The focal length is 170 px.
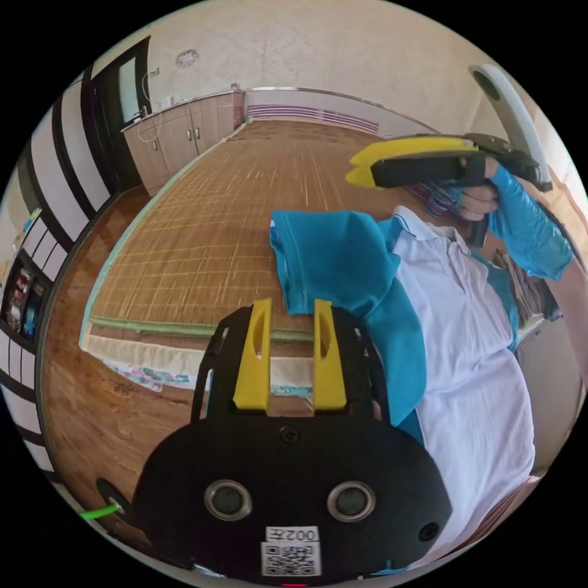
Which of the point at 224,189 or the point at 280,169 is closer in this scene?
the point at 224,189

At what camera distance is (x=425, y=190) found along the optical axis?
0.45 m

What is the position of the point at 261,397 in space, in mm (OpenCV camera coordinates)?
(-15, 40, 62)

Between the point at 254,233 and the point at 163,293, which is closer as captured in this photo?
the point at 163,293

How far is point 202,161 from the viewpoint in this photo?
1.686 ft

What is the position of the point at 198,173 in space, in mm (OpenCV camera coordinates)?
(-345, -440, 449)

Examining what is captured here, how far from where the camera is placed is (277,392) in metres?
0.20

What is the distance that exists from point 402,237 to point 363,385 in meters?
0.34

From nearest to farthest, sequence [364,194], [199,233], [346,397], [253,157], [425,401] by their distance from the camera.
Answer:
[346,397]
[425,401]
[199,233]
[364,194]
[253,157]

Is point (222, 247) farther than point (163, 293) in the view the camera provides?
Yes

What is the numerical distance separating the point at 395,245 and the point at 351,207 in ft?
0.52

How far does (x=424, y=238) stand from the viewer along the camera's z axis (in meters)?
0.30

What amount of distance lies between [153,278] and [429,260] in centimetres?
52.4

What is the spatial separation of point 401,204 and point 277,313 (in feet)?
1.66

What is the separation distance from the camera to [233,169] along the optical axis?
0.45 m

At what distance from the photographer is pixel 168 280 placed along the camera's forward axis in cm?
23.6

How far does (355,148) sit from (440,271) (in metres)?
0.93

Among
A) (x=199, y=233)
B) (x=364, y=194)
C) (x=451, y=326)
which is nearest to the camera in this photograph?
(x=451, y=326)

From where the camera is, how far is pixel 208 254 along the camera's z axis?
26.6cm

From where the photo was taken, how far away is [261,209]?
337 millimetres

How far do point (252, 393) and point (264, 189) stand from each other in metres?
0.46

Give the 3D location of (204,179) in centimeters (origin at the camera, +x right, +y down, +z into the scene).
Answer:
(-29.4, -37.7, 42.0)

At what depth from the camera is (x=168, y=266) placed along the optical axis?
250 mm
